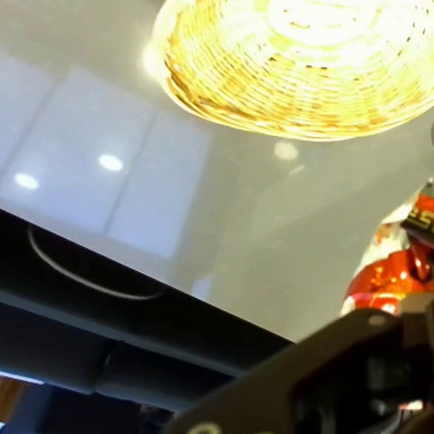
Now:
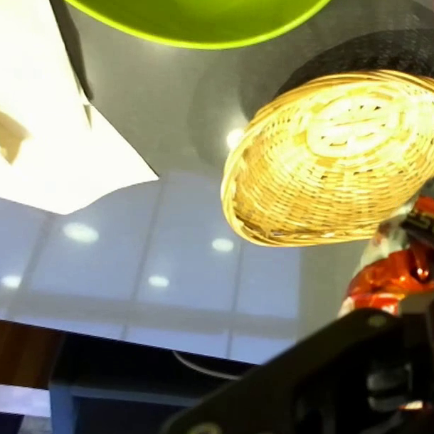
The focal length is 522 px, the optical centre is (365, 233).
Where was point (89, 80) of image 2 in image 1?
out of view
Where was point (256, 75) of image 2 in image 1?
out of view
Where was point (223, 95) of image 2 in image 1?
out of view
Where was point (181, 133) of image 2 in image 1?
out of view
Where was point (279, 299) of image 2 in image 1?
[178, 196]
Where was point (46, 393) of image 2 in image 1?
out of view
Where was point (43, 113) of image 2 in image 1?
out of view
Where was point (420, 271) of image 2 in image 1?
moved
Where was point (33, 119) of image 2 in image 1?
out of view
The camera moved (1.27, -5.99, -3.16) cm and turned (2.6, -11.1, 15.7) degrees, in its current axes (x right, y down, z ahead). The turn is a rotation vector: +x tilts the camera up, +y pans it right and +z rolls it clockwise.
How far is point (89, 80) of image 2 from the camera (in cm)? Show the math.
Same point in image 1: out of view, so can't triangulate
Depth by eye ≈ 40.5 cm
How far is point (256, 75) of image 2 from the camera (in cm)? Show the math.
Same point in image 1: out of view, so can't triangulate
Depth by eye ≈ 40.8 cm
